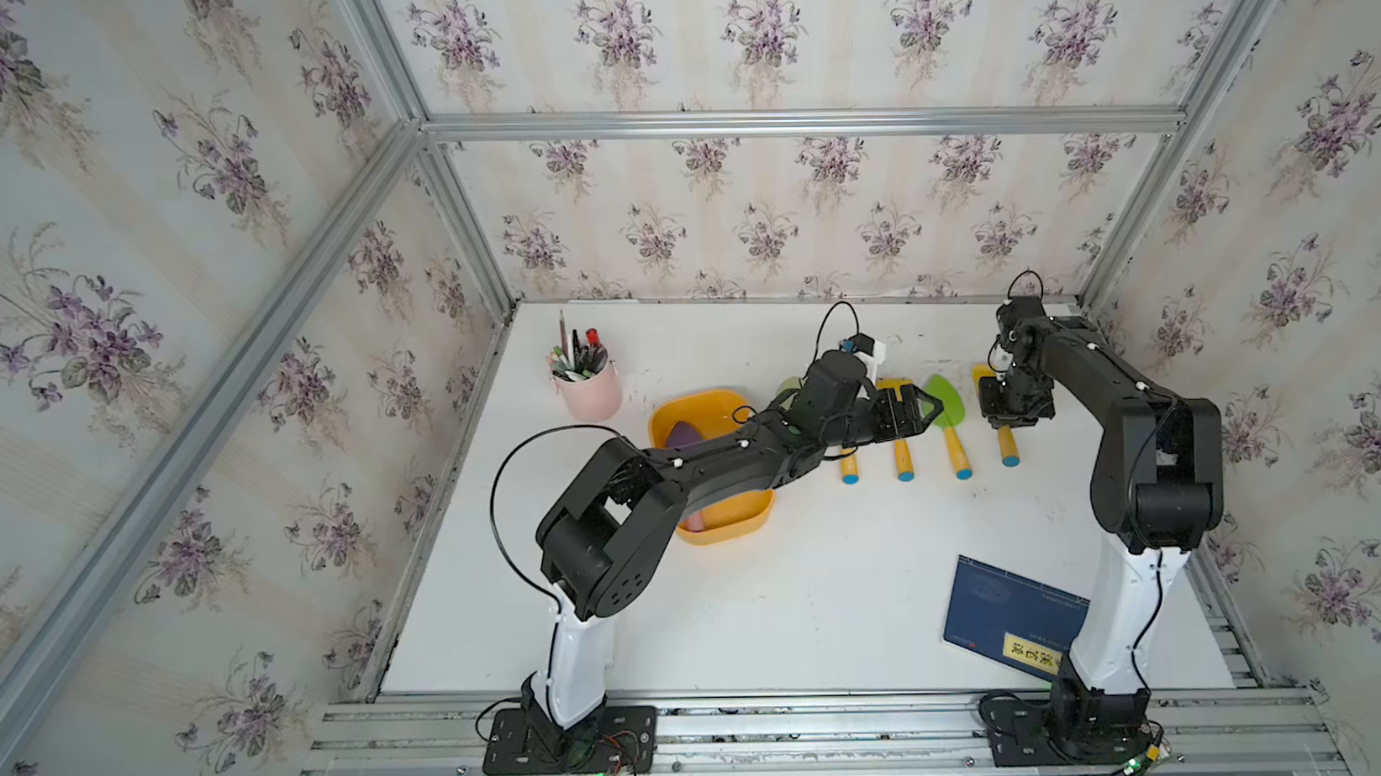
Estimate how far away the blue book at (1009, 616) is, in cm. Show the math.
Actual span ≈ 12.3 cm
Endpoints: (995, 657), (1023, 574)
Span in pixels = √((1023 − 995)² + (657 − 574)²) = 88 px
Focal length ≈ 610 px
Depth = focal length × actual span / span in pixels = 610 × 12.3 / 88 = 85.3 cm
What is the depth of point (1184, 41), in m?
0.902
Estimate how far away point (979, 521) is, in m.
0.947
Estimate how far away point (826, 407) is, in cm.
70.9
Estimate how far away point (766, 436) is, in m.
0.671
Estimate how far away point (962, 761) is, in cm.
74.5
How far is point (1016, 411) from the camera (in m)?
0.889
